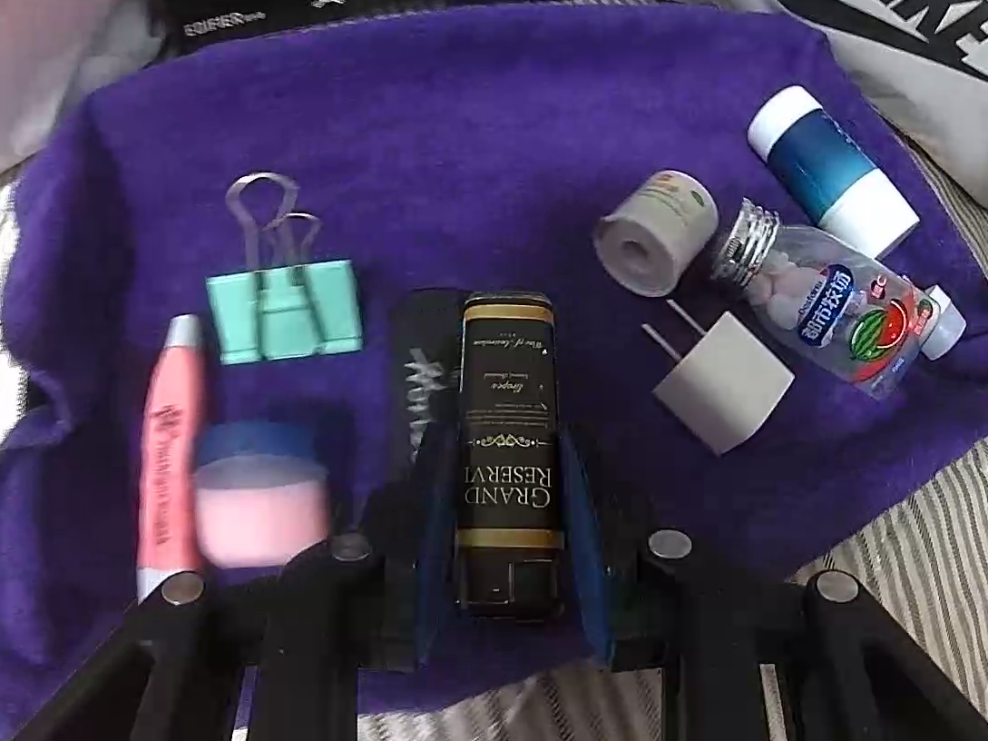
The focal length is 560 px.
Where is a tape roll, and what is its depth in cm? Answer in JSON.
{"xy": [649, 242], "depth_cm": 16.0}
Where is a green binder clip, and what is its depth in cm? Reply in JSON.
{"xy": [296, 308], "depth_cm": 14.8}
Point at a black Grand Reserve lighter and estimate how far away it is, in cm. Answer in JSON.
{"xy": [507, 538], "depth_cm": 10.7}
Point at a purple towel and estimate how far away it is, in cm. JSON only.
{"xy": [457, 148], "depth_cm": 20.1}
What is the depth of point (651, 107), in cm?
22.4
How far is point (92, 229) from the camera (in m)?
0.148
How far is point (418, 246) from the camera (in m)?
0.178
